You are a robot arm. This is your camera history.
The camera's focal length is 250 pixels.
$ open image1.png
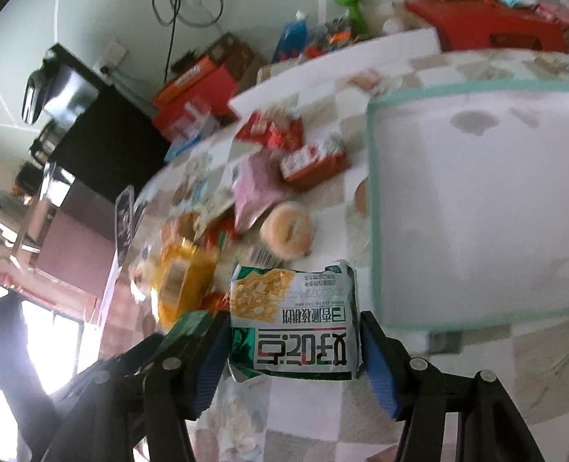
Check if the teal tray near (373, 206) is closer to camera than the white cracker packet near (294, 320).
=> no
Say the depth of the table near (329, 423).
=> 0.138 m
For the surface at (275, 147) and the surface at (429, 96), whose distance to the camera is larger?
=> the surface at (275, 147)
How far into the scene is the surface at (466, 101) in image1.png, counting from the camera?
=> 0.189 m
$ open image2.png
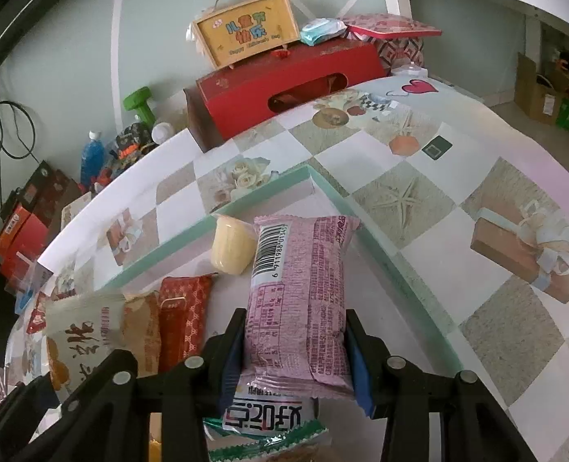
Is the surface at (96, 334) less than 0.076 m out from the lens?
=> no
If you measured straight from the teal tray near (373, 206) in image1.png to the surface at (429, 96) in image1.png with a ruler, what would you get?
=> 0.146 m
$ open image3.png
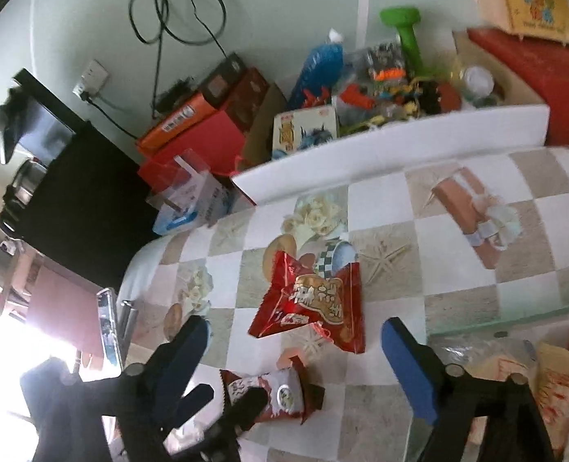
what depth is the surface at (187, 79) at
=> 0.413 m
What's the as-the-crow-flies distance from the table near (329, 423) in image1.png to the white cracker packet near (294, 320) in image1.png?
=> 0.104 m
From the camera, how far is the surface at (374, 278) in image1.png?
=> 0.173 m
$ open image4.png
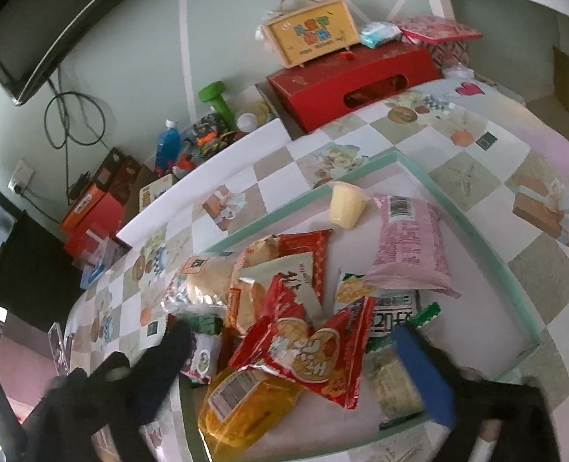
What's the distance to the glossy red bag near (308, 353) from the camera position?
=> 0.120 m
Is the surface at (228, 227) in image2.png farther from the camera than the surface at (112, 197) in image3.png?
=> no
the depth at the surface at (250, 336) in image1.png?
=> 0.107 m
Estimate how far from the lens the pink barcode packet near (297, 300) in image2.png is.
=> 0.099 m
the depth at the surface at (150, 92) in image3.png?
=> 0.525 m
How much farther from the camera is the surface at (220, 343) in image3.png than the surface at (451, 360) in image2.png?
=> 0.150 m
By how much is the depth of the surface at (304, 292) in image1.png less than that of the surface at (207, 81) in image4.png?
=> 0.455 m
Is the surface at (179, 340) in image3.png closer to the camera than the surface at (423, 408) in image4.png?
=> yes
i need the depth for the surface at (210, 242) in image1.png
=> 0.268 m
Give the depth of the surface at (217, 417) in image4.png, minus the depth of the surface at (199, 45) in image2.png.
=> -0.310 m
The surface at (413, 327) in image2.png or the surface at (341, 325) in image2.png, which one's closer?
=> the surface at (341, 325) in image2.png
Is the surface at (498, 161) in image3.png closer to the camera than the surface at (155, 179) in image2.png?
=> yes
